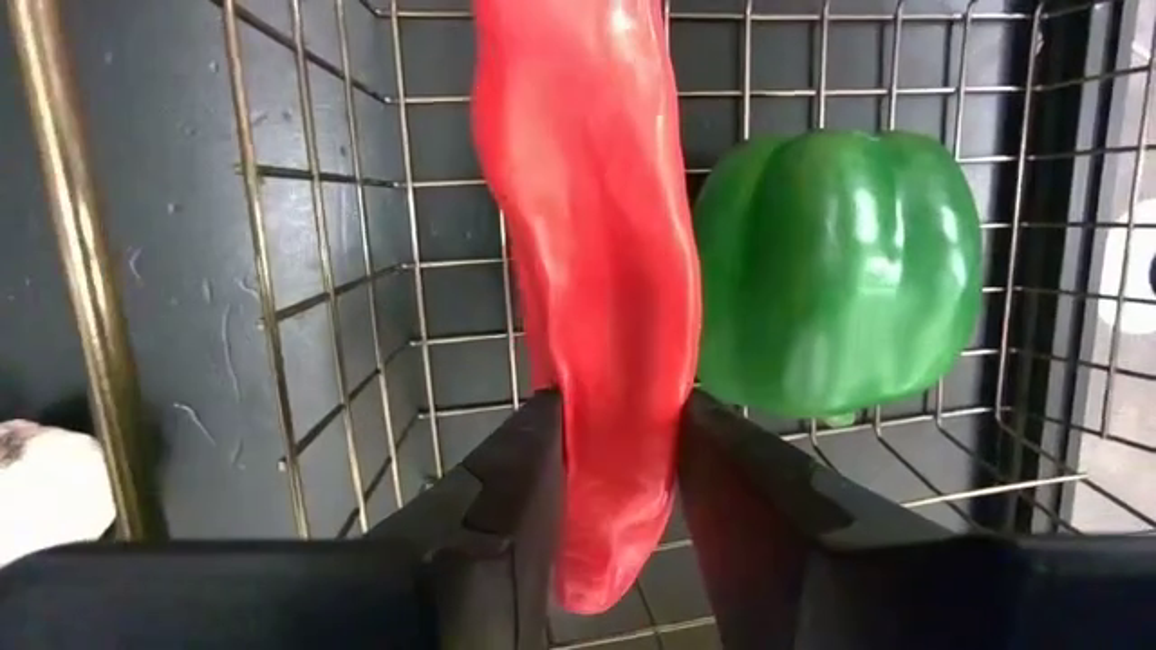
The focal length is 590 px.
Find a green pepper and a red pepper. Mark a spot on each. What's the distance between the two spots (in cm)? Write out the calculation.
Green pepper: at (837, 217), depth: about 14.0 cm
Red pepper: at (575, 100), depth: about 9.2 cm
Gap across the image: about 6.3 cm
Depth gap = 14.0 - 9.2 = 4.8 cm
Straight-line distance = sqrt(gap across the image^2 + depth gap^2) = sqrt(6.3^2 + 4.8^2) = 7.9 cm
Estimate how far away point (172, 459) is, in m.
0.19
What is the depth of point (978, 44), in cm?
21.4
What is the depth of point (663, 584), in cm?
23.1
